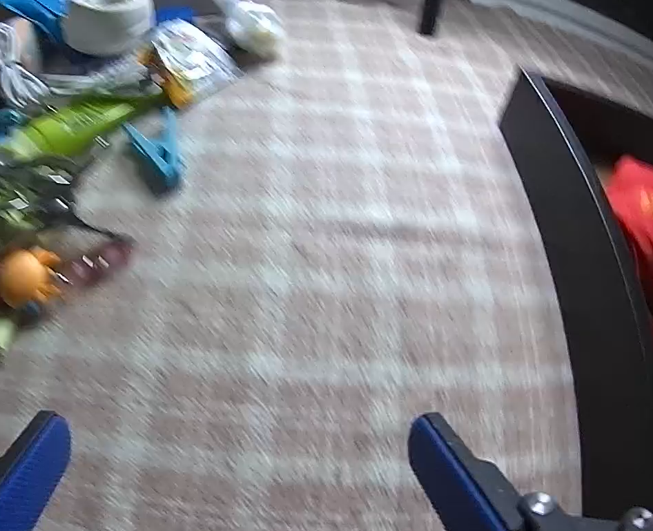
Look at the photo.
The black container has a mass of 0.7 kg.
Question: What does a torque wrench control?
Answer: How tightly a fastener is turned

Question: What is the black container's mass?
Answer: The black container's mass is 0.7 kg.

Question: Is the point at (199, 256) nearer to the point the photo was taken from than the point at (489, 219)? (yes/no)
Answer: Yes.

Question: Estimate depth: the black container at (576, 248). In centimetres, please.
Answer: Somewhere near 16.9 cm.

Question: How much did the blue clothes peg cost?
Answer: The photo doesn't show what the peg cost, so I can't tell.

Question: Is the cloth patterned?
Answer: Yes, the cloth has a checked pattern.

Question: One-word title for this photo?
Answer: Clutter

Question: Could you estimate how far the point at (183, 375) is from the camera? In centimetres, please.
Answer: Estimated at 13.8 cm.

